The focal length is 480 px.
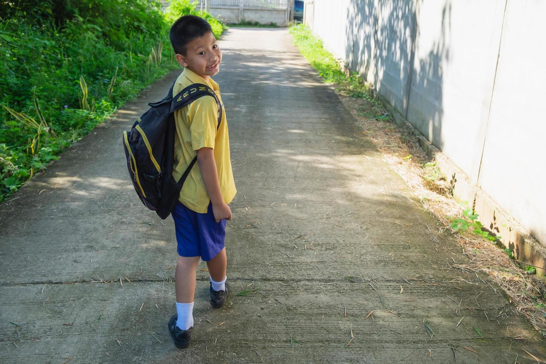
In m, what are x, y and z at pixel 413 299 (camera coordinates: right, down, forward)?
(0.90, 0.75, 3.04)

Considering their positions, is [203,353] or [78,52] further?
[78,52]

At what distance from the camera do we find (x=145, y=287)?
10.2 ft

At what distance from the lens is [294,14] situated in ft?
102

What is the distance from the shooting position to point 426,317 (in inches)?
114

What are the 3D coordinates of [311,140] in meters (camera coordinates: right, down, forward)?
(0.51, -0.55, 6.29)

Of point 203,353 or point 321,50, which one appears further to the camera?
point 321,50

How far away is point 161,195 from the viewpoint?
8.01ft

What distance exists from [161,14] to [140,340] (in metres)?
13.4

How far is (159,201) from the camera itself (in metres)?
2.46

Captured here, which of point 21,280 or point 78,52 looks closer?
point 21,280

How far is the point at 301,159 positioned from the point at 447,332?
314 centimetres

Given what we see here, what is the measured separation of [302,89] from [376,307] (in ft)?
23.8

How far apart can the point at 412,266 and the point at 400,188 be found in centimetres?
155

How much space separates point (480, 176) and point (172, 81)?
7.39 metres

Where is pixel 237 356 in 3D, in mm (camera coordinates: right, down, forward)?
(-187, 930, 2531)

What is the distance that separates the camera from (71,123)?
21.5 feet

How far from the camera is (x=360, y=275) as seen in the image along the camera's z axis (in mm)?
3297

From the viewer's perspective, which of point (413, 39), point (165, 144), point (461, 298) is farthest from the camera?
point (413, 39)

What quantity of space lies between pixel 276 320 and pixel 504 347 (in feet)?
4.20

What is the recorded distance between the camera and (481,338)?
2709 mm

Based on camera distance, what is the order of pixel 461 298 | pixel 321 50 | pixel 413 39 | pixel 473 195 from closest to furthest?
pixel 461 298, pixel 473 195, pixel 413 39, pixel 321 50

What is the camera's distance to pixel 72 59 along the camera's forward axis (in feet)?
29.7
